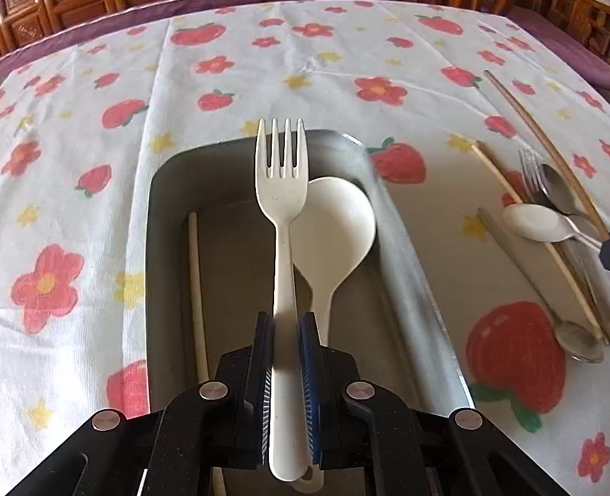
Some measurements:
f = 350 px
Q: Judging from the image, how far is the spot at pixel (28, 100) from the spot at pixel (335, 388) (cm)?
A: ~53.3 centimeters.
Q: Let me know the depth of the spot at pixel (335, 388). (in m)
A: ~0.081 meters.
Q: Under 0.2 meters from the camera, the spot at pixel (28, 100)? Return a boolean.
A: False
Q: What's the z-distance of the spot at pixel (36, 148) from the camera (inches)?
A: ~11.1 inches.
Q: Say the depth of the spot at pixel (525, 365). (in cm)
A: ~17.7 centimeters.
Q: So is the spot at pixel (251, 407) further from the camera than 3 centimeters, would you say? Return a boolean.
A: True
